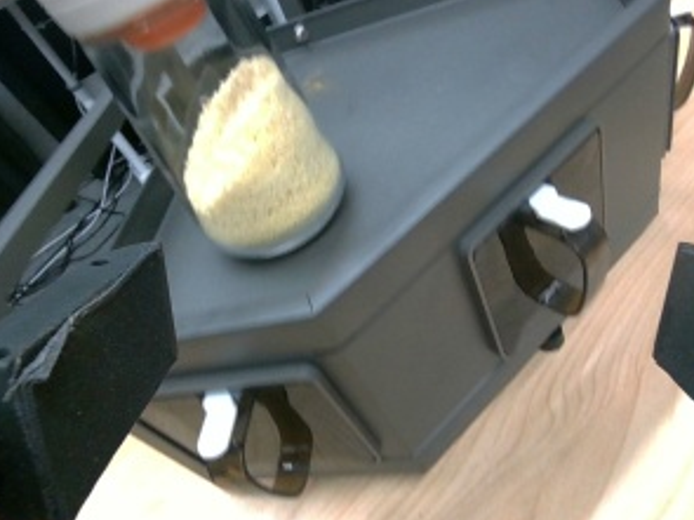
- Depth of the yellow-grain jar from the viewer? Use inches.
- Looks like 7.9 in.
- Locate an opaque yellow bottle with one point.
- I can't spot any opaque yellow bottle.
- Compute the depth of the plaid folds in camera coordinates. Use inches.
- I don't see the plaid folds anywhere in the frame.
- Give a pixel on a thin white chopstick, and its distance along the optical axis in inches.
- The camera can't see the thin white chopstick from here.
